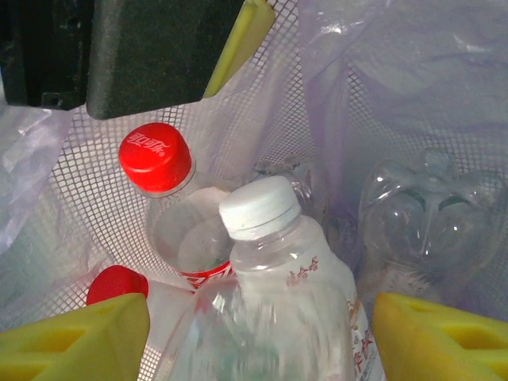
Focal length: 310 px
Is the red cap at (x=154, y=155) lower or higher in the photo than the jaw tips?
higher

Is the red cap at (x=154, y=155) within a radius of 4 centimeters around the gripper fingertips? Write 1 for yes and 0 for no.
0

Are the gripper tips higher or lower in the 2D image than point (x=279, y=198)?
lower

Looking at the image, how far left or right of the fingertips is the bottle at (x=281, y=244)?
11 millimeters right

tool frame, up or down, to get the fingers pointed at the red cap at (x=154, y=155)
up

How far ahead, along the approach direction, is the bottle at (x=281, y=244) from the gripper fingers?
61 millimeters

